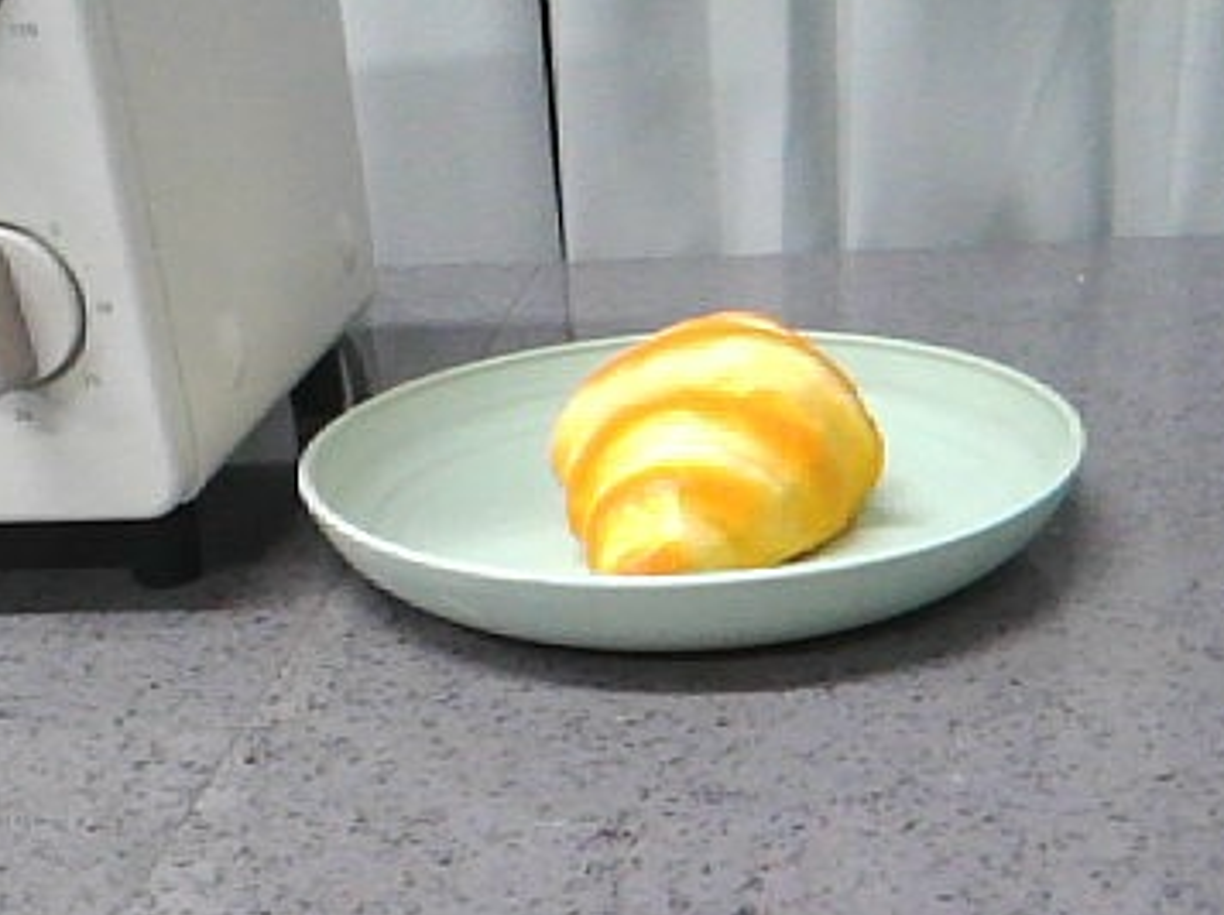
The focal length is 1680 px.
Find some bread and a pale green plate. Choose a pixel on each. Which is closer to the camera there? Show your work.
Bread: at (721, 447), depth ≈ 39.3 cm
Pale green plate: at (433, 484), depth ≈ 45.9 cm
Compare the depths: 39.3 < 45.9
Closer to the camera: bread
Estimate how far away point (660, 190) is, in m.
0.74
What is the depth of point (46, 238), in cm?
36.8
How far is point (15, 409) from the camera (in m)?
0.39
